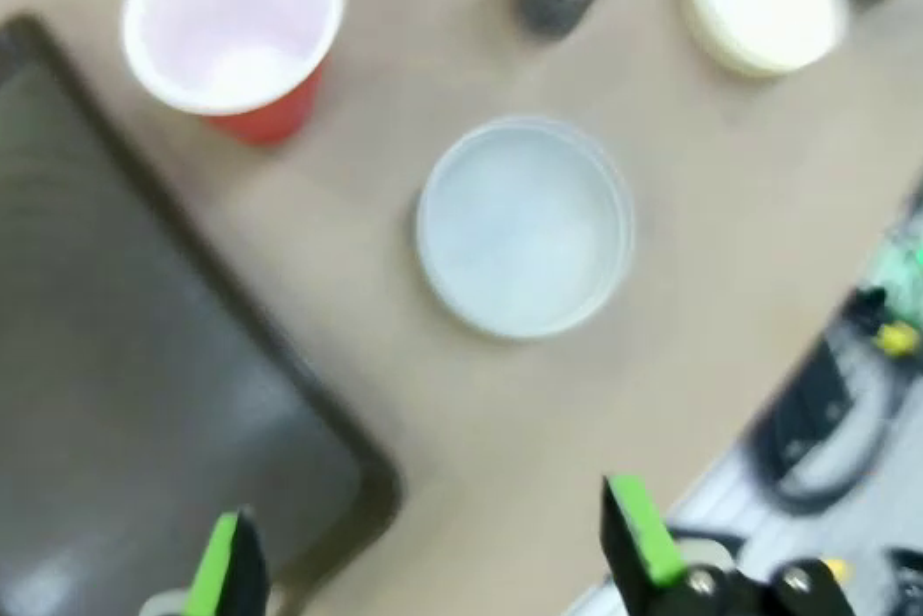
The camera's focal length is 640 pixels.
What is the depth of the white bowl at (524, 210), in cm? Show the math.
Real span ≈ 11.6 cm
Edge pixels: (525, 118), (525, 338)
Span in pixels = 338 − 118 = 220 px
Distance = focal length × real span ÷ span in pixels = 640 × 11.6 ÷ 220 = 33.7 cm
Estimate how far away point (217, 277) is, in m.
0.322
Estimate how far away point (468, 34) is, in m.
0.355
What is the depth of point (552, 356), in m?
0.342
